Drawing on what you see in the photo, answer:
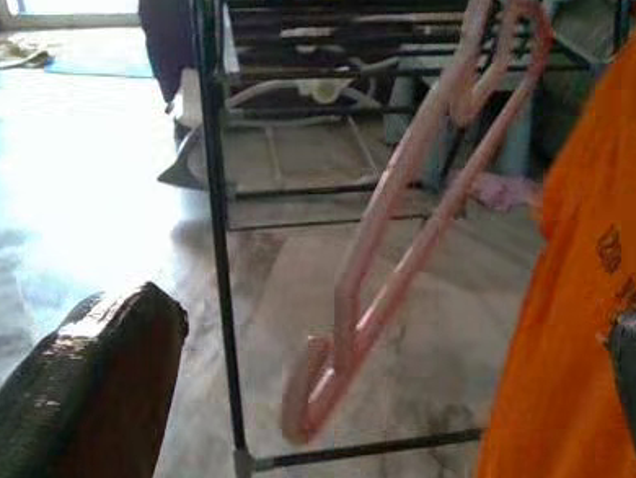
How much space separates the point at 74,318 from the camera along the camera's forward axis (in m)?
0.080

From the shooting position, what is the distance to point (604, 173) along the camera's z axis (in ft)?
1.433

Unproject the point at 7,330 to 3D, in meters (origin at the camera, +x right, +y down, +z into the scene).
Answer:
(-0.561, 0.166, 1.199)

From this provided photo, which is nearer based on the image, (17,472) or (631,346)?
(17,472)

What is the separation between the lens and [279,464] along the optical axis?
0.932 metres

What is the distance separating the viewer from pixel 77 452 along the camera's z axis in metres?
0.064

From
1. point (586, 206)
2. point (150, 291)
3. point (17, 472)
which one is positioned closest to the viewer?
point (17, 472)

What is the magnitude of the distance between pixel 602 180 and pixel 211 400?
79.4 cm

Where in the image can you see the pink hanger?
(408, 177)

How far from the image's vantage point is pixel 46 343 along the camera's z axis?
0.247 ft

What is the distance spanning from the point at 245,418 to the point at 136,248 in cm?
53.2

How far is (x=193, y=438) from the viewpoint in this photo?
1010 mm

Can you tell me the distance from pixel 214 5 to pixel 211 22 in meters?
0.026

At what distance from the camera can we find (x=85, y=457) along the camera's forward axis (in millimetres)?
66

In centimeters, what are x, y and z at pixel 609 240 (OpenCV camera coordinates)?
(18.7, 0.1, 42.4)

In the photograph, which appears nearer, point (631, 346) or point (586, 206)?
point (631, 346)

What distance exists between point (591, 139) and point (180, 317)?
42.1cm

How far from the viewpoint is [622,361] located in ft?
0.311
